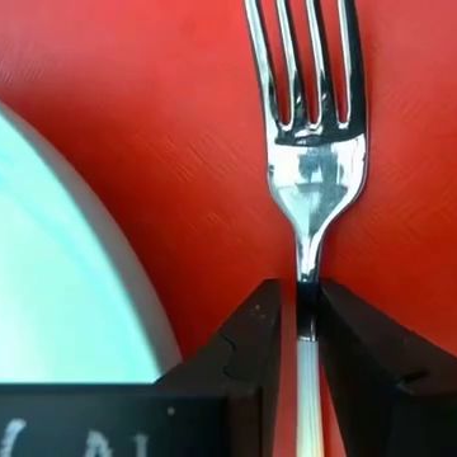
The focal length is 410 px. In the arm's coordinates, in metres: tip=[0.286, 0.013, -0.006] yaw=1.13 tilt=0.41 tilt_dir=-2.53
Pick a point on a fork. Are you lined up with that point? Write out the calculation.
Fork: at (317, 140)
Going straight down, the gripper lands at: (299, 304)
Offset right in the picture: about 0.005 m
Offset up in the picture: about 0.042 m
Picture right, in the arm's axes = (cos(yaw), sin(yaw)) = (cos(1.13), sin(1.13)) = (0.427, 0.904)
Picture up, in the arm's axes = (-sin(yaw), cos(yaw)) = (-0.904, 0.427)
Move = offset right * picture right + offset up * picture up = 0.005 * (0.427, 0.904) + 0.042 * (-0.904, 0.427) = (-0.036, 0.022) m
Goal = tip + move = (0.286, 0.013) + (-0.036, 0.022) = (0.250, 0.035) m
Length of the move = sqrt((-0.036)^2 + 0.022^2) = 0.042 m
Lined up (within 0.02 m)? 0.042 >= 0.02, so no
